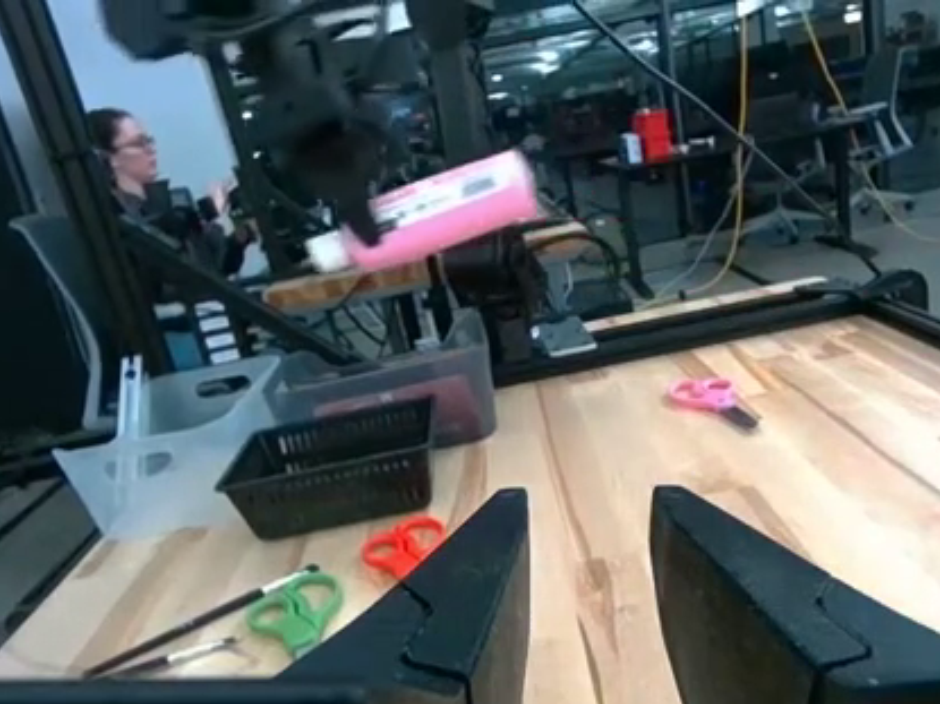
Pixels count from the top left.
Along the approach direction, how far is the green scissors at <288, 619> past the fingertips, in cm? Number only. 25.9
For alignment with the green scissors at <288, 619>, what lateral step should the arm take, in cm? left by 15.4
